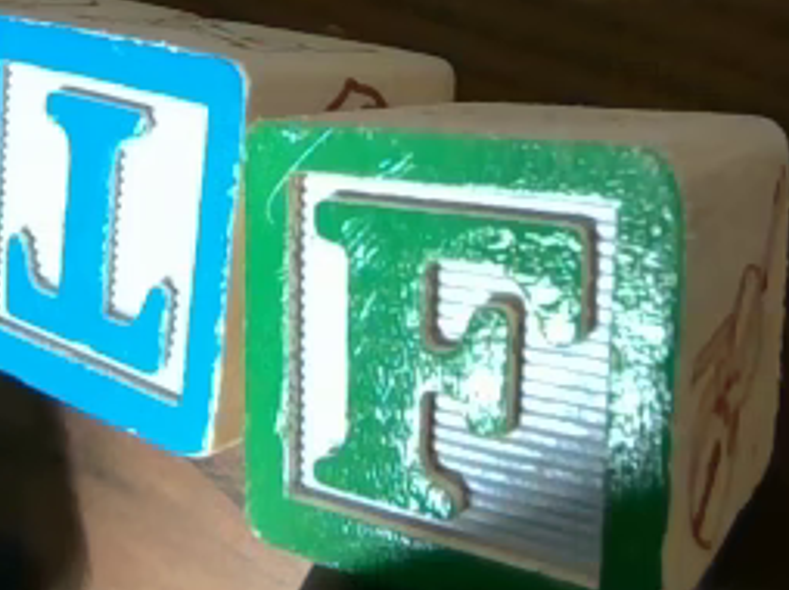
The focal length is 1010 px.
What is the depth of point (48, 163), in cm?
7.9
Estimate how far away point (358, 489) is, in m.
0.064
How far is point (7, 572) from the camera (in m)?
0.127
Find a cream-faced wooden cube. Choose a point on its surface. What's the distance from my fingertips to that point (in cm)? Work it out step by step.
Where the fingertips would meet: at (401, 542), depth ≈ 9.5 cm
Cream-faced wooden cube: at (520, 256), depth ≈ 5.6 cm
Forward = object depth - fingertip depth = 5.6 - 9.5 = -3.9 cm
Right of the fingertips ≈ 0.7 cm
Down from the fingertips ≈ -3.0 cm
Straight-line distance = √(forward² + right² + down²) = √((-3.9)² + 0.7² + (-3.0)²) = 5.0 cm
